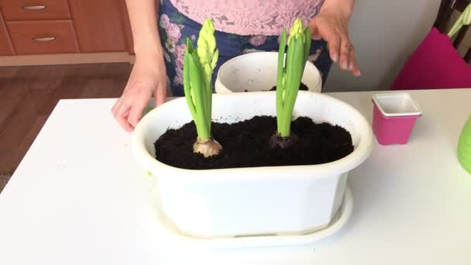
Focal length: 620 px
> Roughly how far is the white plastic bucket at x=259, y=73 from the spot at pixel x=179, y=195 in the actual scene? Use a full sentence.
Going straight from the white plastic bucket at x=259, y=73 to the spot at pixel x=179, y=195 covers 16.6in.
> Are the camera and the pink plastic pot more than 20in apart?
Yes.
> Work out how far the green leaf at x=280, y=77 is from the camera's viewpoint. Use a full sentence.
Seen from the camera, the green leaf at x=280, y=77 lies at a depth of 38.6in.
> From the camera, how far is the planter rim at x=273, y=170? Use a full sentence.
By my estimate, the planter rim at x=273, y=170 is 36.1in from the camera.
